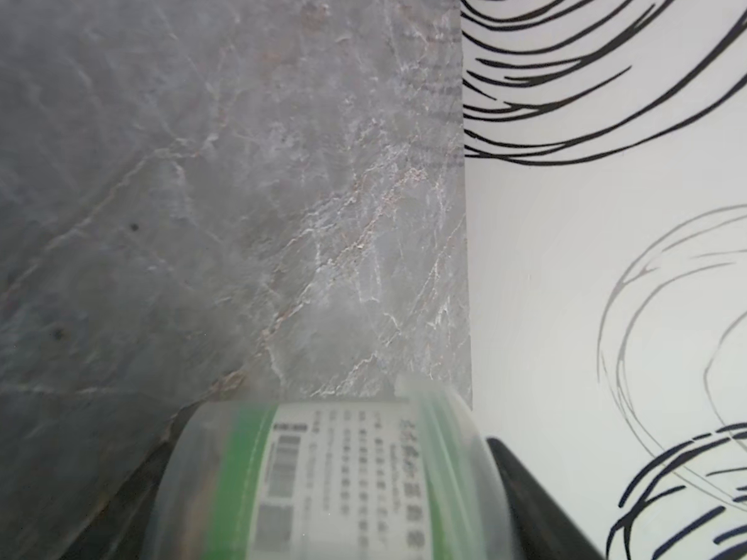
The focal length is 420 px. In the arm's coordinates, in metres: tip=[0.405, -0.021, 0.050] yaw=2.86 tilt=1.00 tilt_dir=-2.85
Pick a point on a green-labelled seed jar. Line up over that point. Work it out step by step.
Green-labelled seed jar: pixel (325, 506)
Where the gripper would land: (213, 412)
Offset right in the picture ≈ -0.023 m, after correcting for the viewing angle (in raw pixels, the point is right of the landing spot)
Offset up in the picture ≈ 0.009 m, after correcting for the viewing angle (in raw pixels, the point is below the landing spot)
Picture right, in the arm's axes = (cos(yaw), sin(yaw)) = (cos(2.86), sin(2.86)) = (-0.961, 0.278)
Picture up, in the arm's axes = (-sin(yaw), cos(yaw)) = (-0.278, -0.961)
Move = offset right × picture right + offset up × picture up = -0.023 × (-0.961, 0.278) + 0.009 × (-0.278, -0.961) = (0.020, -0.015) m
Target = tip + move = (0.405, -0.021) + (0.020, -0.015) = (0.425, -0.036) m
Length of the move = √(0.020² + (-0.015)²) = 0.025 m
Lined up to begin with (within 0.02 m)? 0.025 ≥ 0.02, so no
